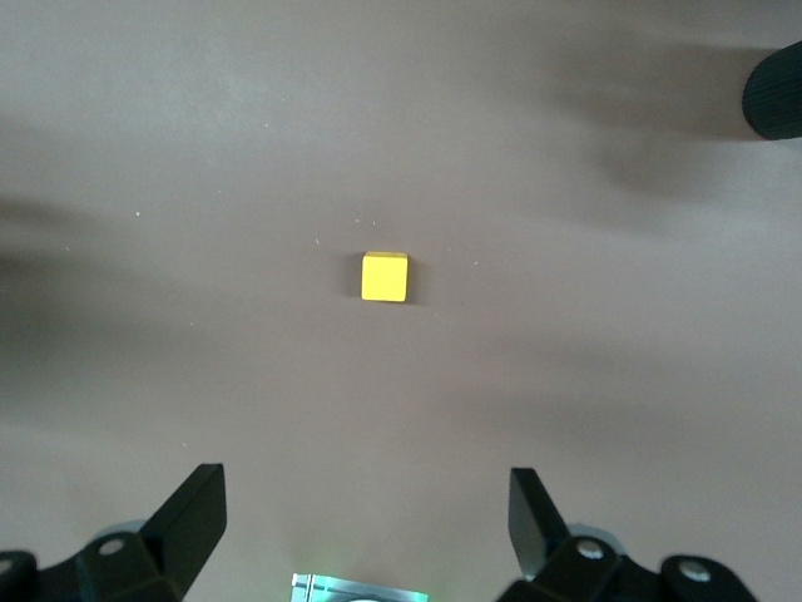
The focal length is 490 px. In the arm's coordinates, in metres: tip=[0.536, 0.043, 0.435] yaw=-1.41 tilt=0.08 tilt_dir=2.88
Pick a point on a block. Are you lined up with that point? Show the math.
Block: at (385, 276)
Going straight down, the gripper lands at: (402, 291)
Error right in the image ~ -0.019 m
Error up in the image ~ 0.016 m
Image right, in the arm's axes = (cos(yaw), sin(yaw)) = (cos(-1.41), sin(-1.41)) = (0.160, -0.987)
Image up, in the arm's axes = (-sin(yaw), cos(yaw)) = (0.987, 0.160)
Move = error right * image right + error up * image up = -0.019 * (0.160, -0.987) + 0.016 * (0.987, 0.160) = (0.013, 0.021) m
New position = tip + move = (0.536, 0.043) + (0.013, 0.021) = (0.549, 0.064) m
Distance to move = sqrt(0.013**2 + 0.021**2) = 0.025 m
Lined up (within 0.02 m)? 0.025 >= 0.02, so no
